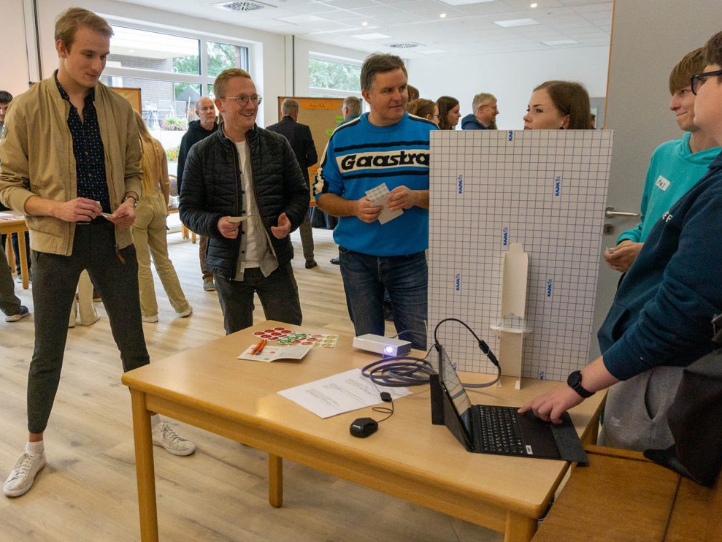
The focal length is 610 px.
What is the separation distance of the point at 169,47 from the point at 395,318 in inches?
331

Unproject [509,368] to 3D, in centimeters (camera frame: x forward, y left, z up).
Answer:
(149, -35, -23)

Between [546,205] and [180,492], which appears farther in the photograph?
[180,492]

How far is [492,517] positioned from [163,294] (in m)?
4.50

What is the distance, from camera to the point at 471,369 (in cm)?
154

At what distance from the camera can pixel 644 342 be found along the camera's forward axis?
1.10m

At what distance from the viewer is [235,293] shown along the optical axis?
8.03 ft

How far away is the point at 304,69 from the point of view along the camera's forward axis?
11.5 m

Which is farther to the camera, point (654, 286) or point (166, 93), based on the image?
point (166, 93)

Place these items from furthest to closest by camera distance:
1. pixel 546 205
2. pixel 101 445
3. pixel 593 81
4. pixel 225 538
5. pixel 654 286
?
1. pixel 593 81
2. pixel 101 445
3. pixel 225 538
4. pixel 546 205
5. pixel 654 286

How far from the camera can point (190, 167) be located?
2374 millimetres

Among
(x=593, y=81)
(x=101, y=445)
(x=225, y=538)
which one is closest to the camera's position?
(x=225, y=538)

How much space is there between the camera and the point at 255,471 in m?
2.35

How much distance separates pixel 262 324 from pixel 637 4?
1.85 metres

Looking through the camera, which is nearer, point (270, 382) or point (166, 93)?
point (270, 382)

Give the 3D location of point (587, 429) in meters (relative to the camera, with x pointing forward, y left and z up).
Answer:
(1.30, -0.47, -0.33)

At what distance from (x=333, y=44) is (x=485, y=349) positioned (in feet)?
39.0

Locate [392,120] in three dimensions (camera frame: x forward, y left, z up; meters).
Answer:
(2.16, -0.11, 0.53)

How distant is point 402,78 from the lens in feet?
6.91

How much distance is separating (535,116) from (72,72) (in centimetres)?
155

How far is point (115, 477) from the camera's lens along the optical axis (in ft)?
7.43

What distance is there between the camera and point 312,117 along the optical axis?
771 cm

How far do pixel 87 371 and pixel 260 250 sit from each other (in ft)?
5.20
